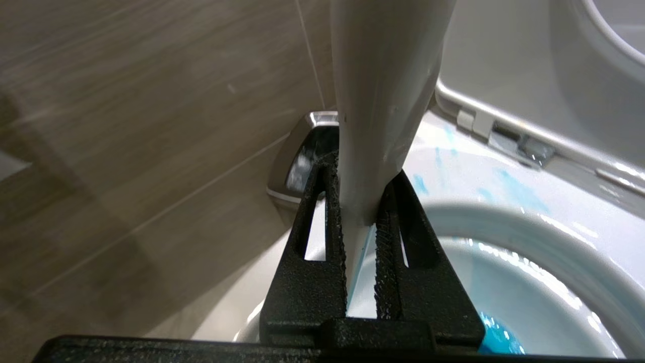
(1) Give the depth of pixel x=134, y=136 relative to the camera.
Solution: roughly 0.505 metres
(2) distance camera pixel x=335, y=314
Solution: roughly 0.069 metres
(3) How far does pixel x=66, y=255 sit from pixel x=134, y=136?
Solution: roughly 0.236 metres
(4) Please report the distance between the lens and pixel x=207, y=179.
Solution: roughly 0.612 metres
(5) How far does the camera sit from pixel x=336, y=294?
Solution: roughly 0.074 metres
